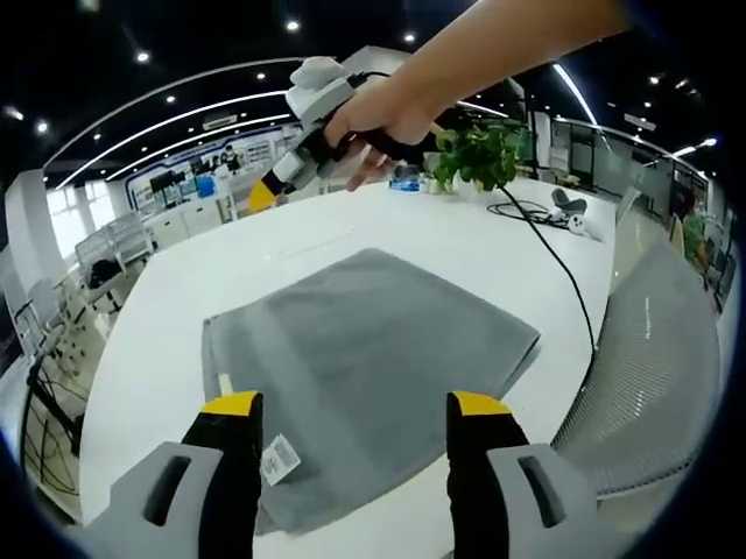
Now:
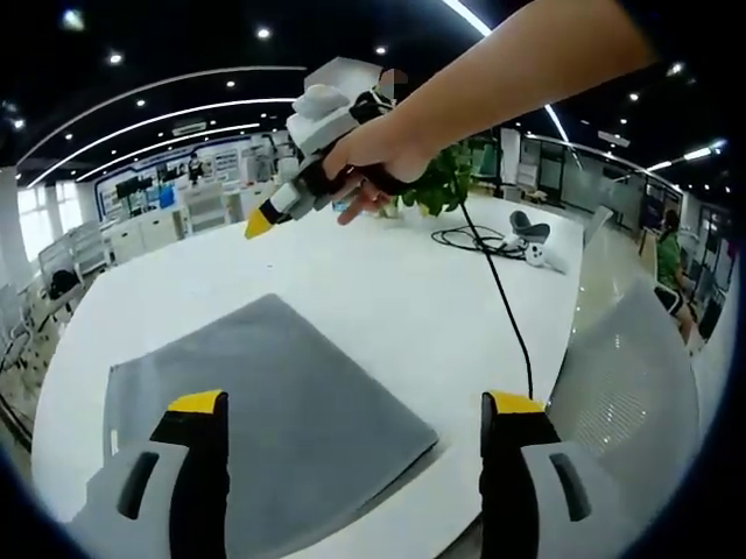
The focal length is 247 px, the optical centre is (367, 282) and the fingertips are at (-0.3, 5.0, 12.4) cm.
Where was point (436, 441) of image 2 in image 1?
[538, 337]
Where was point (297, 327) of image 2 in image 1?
[399, 268]
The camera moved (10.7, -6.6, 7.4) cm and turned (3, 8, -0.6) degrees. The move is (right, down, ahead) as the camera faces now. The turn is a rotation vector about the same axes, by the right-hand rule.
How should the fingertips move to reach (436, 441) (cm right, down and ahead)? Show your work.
Same point in image 1: (538, 337)
Lens distortion: too large to triangulate
Estimated depth ≈ 19.0 cm
Right of the camera ≈ 6.5 cm
Down from the camera ≈ 15.0 cm
From the fingertips = (right, down, depth) − fingertips = (6.5, 15.0, 19.0) − (-0.3, 5.0, 12.4) = (6.8, 10.0, 6.6) cm
Between the fingers? no
